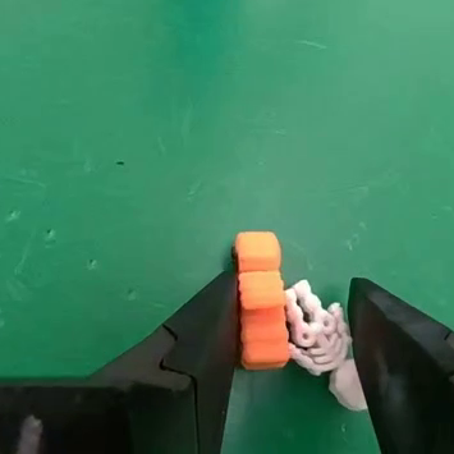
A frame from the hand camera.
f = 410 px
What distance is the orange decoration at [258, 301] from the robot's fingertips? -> 12 millimetres
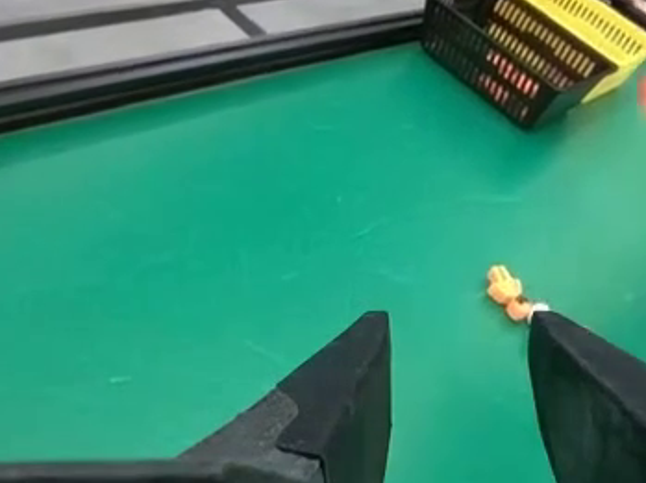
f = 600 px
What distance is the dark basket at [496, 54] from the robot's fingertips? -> 409 millimetres
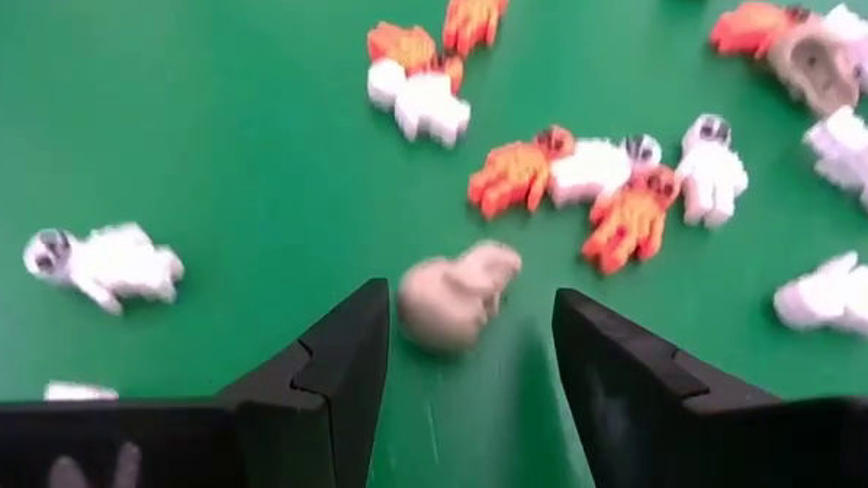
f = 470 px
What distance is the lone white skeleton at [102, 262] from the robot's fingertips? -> 92 millimetres
